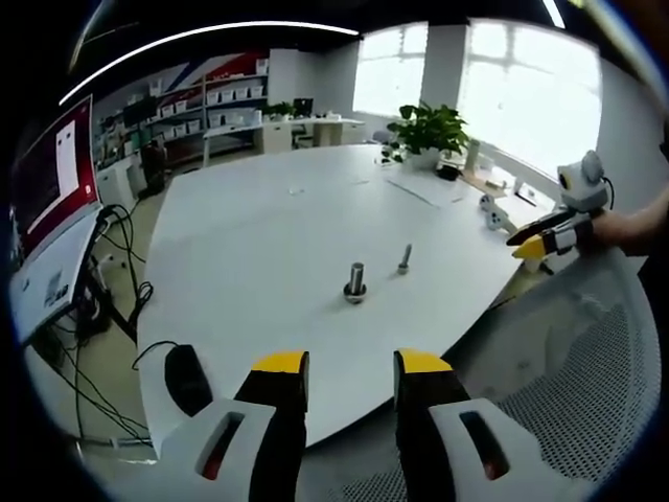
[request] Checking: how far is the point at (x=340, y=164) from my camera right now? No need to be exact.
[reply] Roughly 94 cm from the viewpoint.
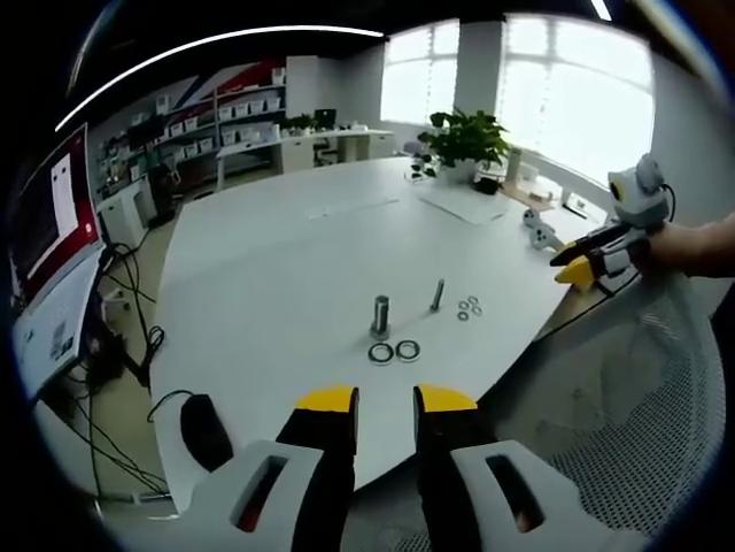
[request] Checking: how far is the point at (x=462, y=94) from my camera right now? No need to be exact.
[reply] Roughly 233 cm from the viewpoint.
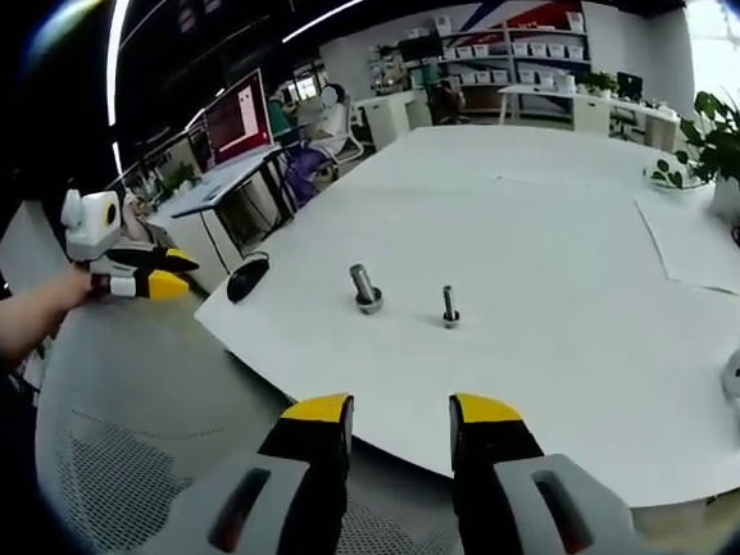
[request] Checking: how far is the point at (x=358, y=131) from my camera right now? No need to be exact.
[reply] Roughly 392 cm from the viewpoint.
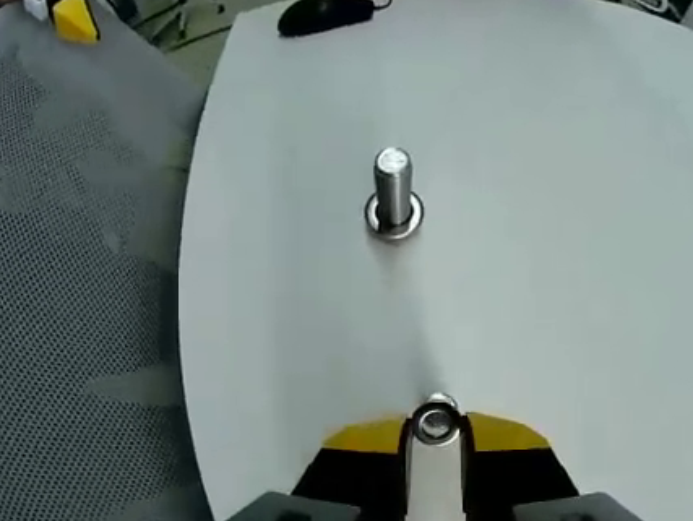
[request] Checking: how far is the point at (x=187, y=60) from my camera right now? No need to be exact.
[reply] Roughly 182 cm from the viewpoint.
